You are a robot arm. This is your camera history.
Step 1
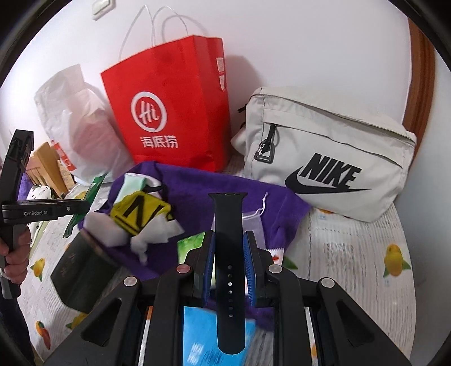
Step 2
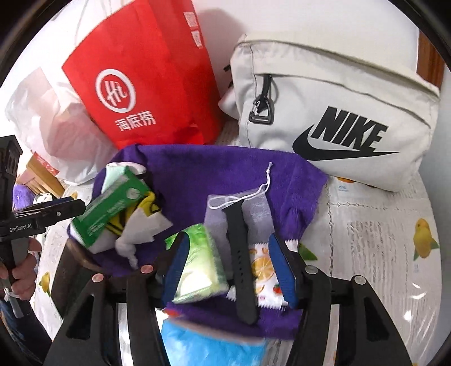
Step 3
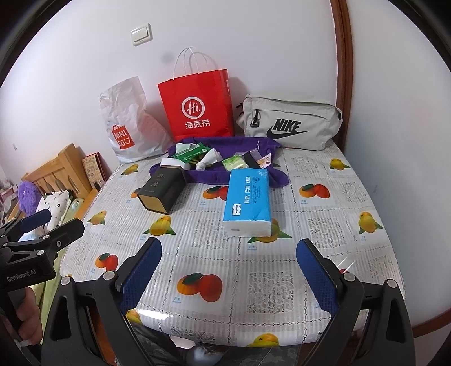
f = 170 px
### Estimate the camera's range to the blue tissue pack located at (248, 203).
Close to 33 cm.

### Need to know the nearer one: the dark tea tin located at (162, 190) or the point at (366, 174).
Should be the dark tea tin located at (162, 190).

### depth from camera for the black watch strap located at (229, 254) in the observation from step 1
Roughly 12 cm.

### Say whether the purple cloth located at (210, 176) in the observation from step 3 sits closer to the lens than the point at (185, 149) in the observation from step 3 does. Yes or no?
yes

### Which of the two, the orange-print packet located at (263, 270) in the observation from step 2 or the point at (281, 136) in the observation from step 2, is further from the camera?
The point at (281, 136) in the observation from step 2 is further away.

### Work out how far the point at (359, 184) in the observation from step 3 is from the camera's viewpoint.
Somewhere near 40 cm.

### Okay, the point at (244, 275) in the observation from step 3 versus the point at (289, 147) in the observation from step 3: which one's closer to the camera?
Pretty sure it's the point at (244, 275) in the observation from step 3.

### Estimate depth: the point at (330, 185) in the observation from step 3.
Maybe 42 cm.

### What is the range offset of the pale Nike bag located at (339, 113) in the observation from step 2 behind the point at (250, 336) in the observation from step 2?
4 cm behind.

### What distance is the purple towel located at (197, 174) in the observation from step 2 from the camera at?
It's about 26 cm away.

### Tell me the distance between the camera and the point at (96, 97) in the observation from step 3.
Estimated at 58 cm.

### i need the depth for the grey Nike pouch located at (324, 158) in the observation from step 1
Its depth is about 22 cm.

